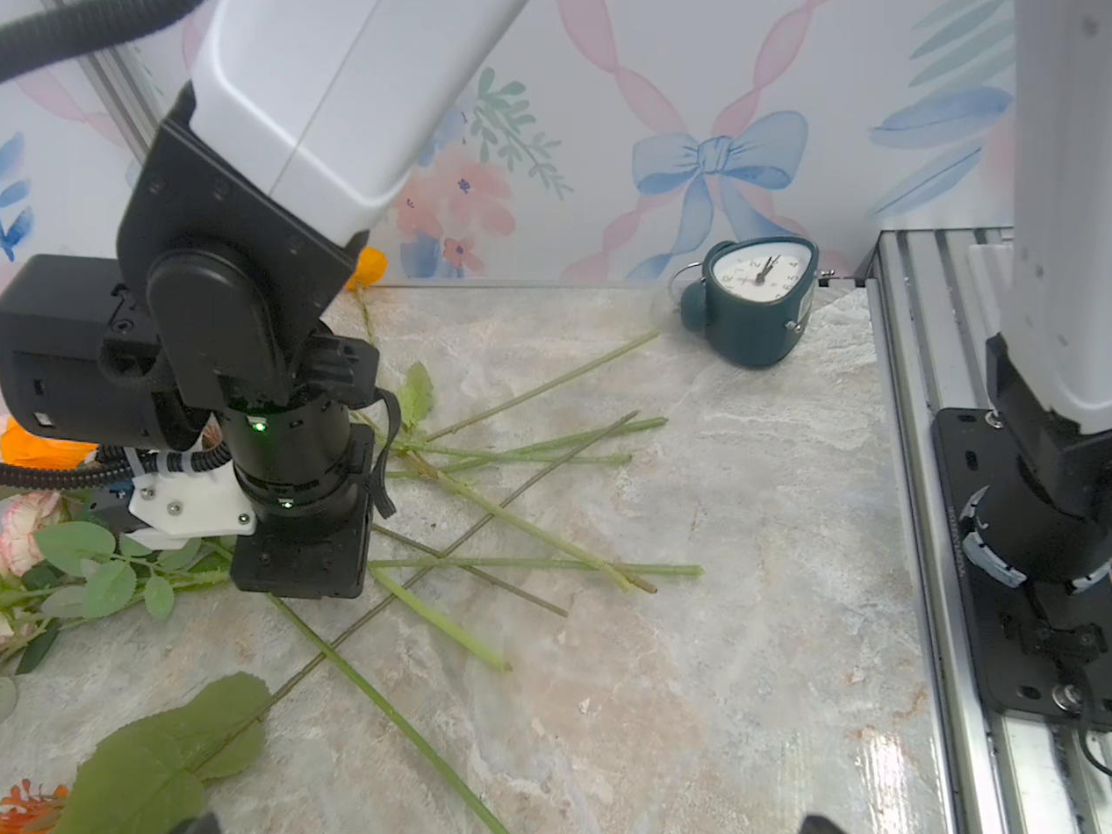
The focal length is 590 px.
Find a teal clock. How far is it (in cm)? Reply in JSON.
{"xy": [748, 297], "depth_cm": 43.4}
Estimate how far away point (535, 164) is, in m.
0.550
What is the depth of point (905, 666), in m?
0.328
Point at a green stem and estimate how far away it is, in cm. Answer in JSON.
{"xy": [438, 762], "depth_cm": 32.8}
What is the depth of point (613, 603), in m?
0.377
